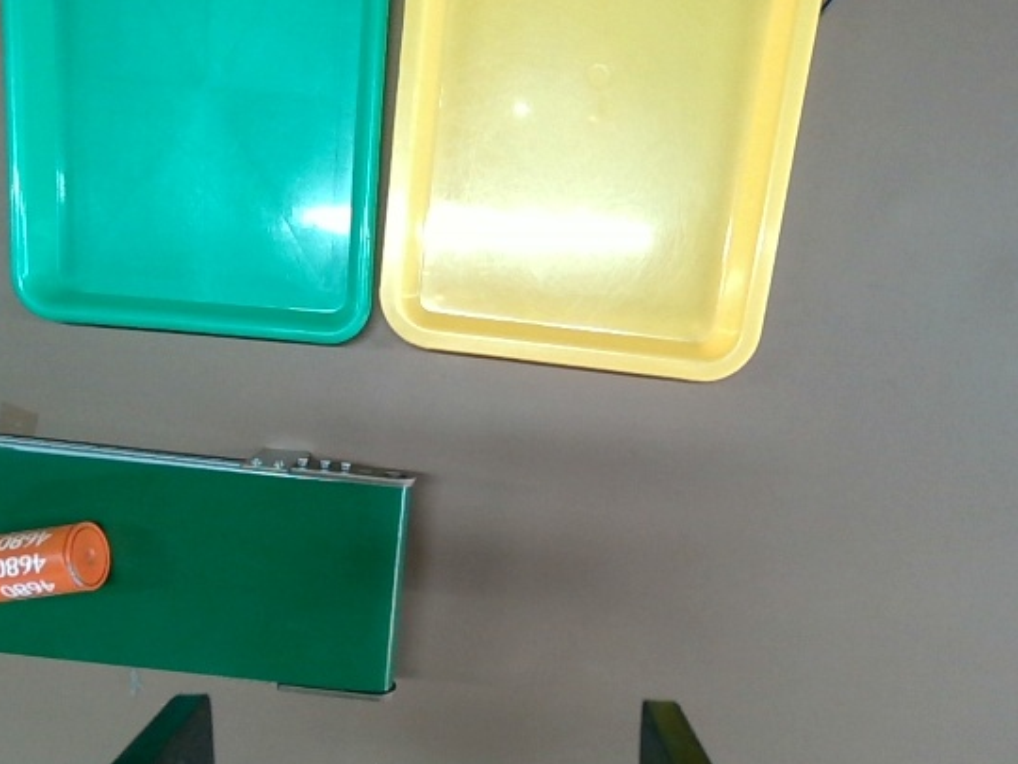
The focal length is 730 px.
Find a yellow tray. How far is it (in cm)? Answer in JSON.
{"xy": [596, 146], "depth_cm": 50.7}
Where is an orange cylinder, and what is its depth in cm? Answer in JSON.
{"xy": [44, 561], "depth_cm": 46.4}
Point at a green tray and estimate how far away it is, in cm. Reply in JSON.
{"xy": [195, 136], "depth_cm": 51.1}
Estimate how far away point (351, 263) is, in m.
0.519
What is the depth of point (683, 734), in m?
0.131
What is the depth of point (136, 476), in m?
0.483
